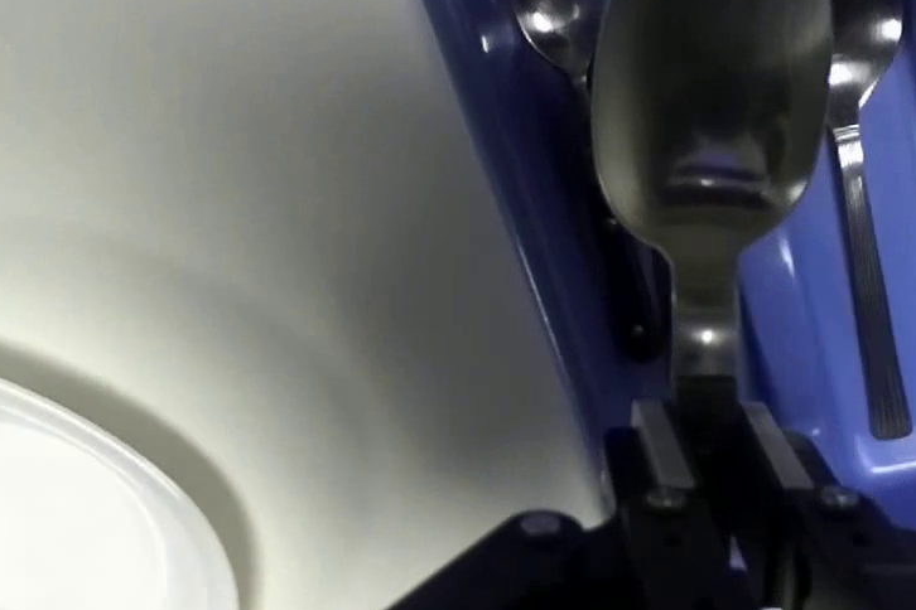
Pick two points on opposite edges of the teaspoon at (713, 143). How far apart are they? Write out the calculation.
Actual span ≈ 4.2 cm
Edges: (590, 131), (815, 153)
Apparent span = √((815 - 590)² + (153 - 131)²) = 226 px
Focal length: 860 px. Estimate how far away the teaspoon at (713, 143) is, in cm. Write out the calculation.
Distance = focal length × actual span / apparent span = 860 × 4.2 / 226 = 16.0 cm
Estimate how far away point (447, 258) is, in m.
0.317
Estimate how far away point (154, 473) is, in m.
0.365
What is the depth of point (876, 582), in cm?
10.0
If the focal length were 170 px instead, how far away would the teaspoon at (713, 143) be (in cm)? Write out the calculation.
Distance = focal length × actual span / apparent span = 170 × 4.2 / 226 = 3.2 cm
